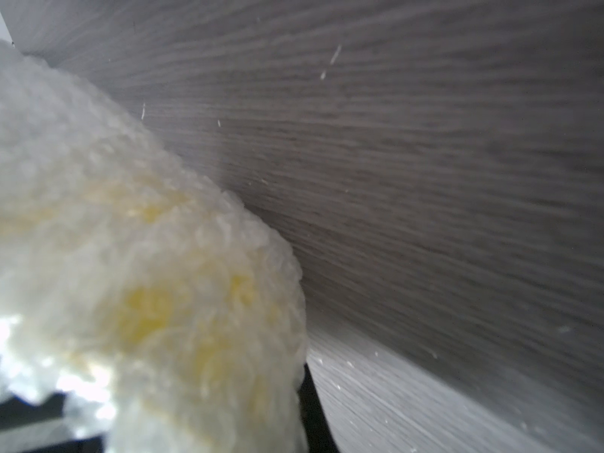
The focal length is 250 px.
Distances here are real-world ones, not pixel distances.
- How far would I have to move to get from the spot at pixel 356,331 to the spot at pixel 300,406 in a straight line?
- That's roughly 3.7 centimetres.
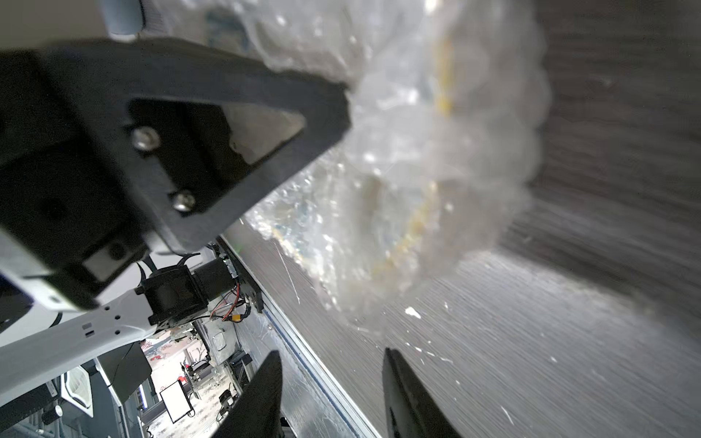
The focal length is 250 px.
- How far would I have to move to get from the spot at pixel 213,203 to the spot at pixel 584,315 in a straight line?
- That's roughly 14.1 centimetres.
